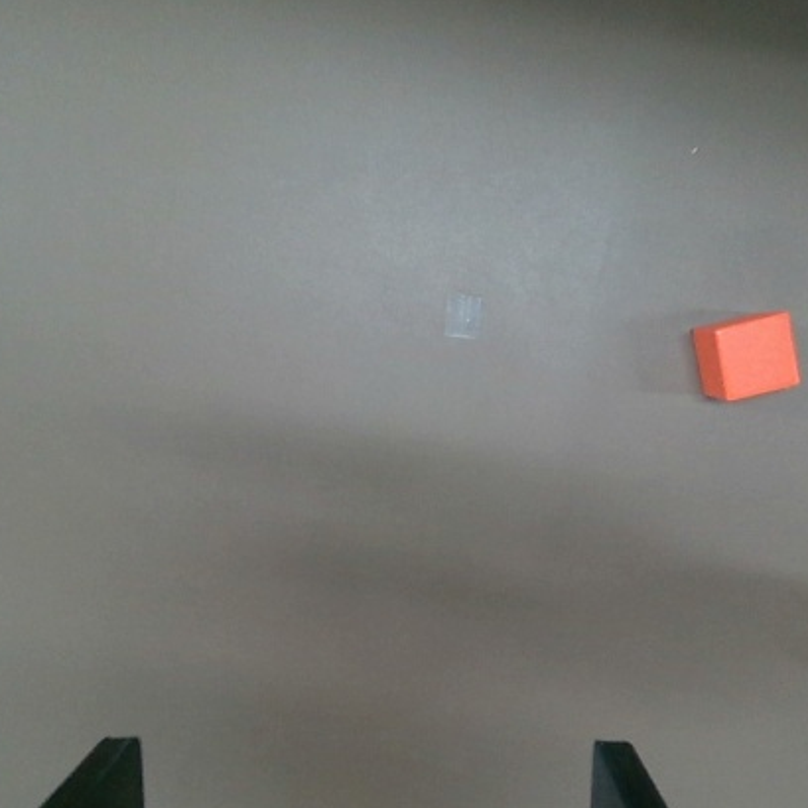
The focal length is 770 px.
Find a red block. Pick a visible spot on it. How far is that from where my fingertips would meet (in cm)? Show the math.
Where the fingertips would meet: at (370, 758), depth ≈ 16.4 cm
Red block: at (747, 353), depth ≈ 49.8 cm
Forward = object depth − fingertip depth = 49.8 − 16.4 = 33.4 cm
Right of the fingertips ≈ 22.6 cm
Down from the fingertips ≈ -13.8 cm
Straight-line distance = √(forward² + right² + down²) = √(33.4² + 22.6² + (-13.8)²) = 42.6 cm
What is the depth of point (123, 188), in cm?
53.5
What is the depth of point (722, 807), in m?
0.608
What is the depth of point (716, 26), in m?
0.503
